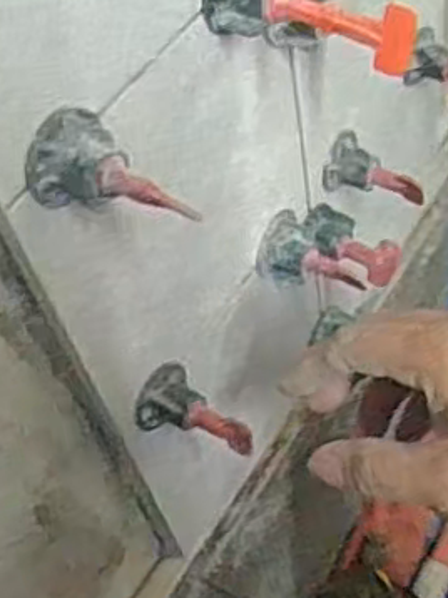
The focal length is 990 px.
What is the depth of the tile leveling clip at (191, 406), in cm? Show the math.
Edge pixels: (134, 406), (252, 435)
Real size ≈ 5.2 cm
Size in the image = √((252 − 134)² + (435 − 406)²) = 122 px
Distance = focal length × real size / size in the image = 990 × 5.2 / 122 = 42.2 cm
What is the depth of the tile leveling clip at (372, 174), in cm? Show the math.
Edge pixels: (322, 172), (422, 189)
Real size ≈ 5.1 cm
Size in the image = √((422 − 322)² + (189 − 172)²) = 101 px
Distance = focal length × real size / size in the image = 990 × 5.1 / 101 = 50.0 cm
